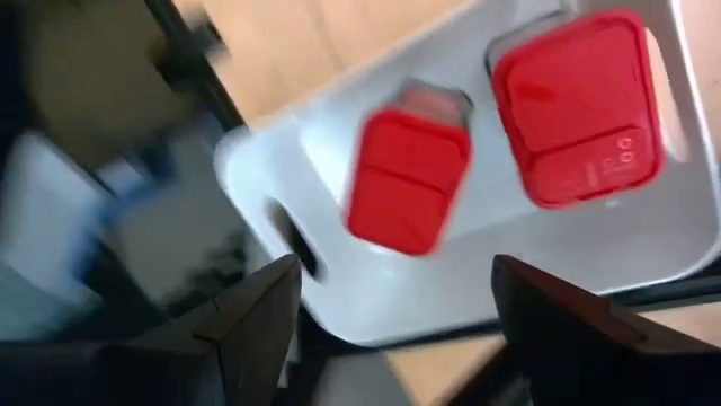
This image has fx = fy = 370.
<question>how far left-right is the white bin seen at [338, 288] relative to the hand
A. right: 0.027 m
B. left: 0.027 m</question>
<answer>B</answer>
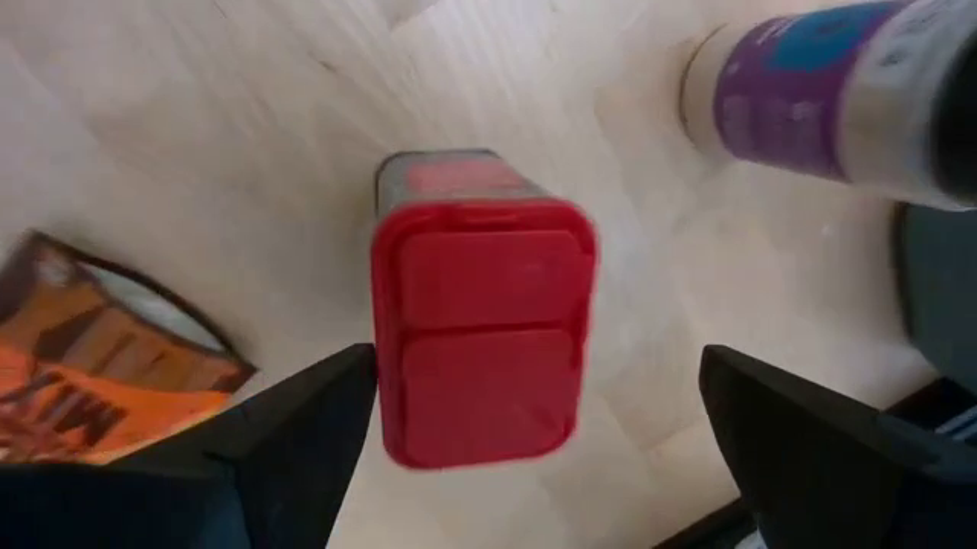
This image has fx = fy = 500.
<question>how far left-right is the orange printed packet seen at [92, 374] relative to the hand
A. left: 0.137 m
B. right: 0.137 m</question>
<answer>A</answer>
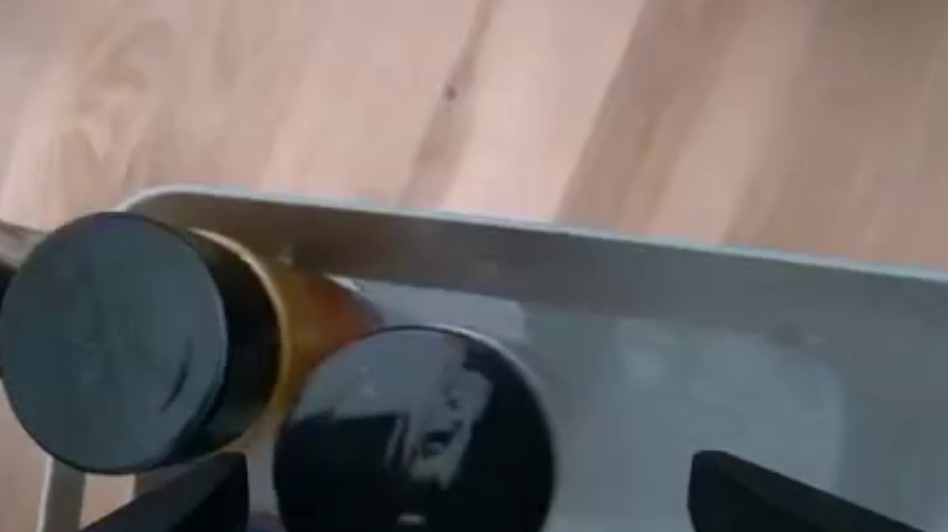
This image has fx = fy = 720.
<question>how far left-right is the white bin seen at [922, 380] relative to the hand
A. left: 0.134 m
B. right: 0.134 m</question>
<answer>B</answer>
